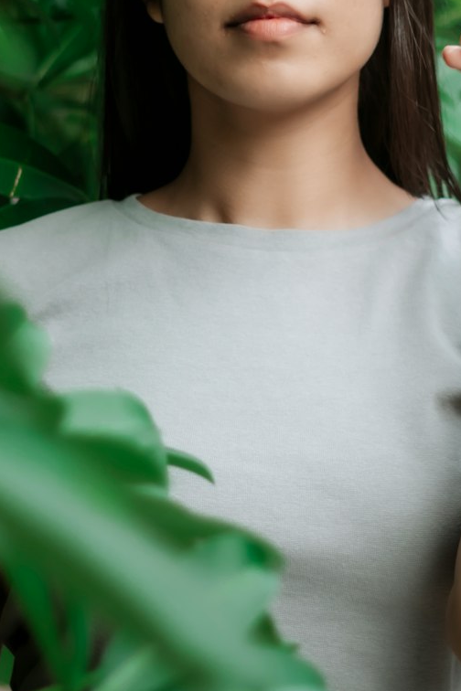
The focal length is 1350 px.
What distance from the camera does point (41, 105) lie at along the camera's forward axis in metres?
1.27

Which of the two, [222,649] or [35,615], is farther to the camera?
[35,615]

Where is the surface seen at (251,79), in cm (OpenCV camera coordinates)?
(2, -20, 102)

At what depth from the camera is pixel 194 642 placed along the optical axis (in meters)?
0.25

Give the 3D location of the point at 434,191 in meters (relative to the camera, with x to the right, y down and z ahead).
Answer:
(0.18, -0.14, 1.21)

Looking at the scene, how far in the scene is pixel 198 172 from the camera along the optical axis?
1153 millimetres

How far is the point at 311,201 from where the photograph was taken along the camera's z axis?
112 cm

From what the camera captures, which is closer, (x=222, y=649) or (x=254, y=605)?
(x=222, y=649)

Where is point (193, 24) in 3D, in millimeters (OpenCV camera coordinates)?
(-29, -249, 1031)

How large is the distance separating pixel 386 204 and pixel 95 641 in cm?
44

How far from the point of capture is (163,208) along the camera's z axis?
115cm

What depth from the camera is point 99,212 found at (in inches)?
44.2

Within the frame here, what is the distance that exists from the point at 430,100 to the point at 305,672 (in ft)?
2.82

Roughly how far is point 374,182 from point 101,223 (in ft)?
0.78

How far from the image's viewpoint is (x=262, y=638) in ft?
1.46

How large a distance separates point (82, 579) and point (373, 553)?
2.33 feet

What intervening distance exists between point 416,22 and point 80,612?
0.80 m

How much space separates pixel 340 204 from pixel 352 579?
329mm

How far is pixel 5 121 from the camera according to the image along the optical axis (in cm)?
118

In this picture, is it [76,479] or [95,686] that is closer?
[76,479]

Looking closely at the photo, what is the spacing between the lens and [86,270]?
107 centimetres
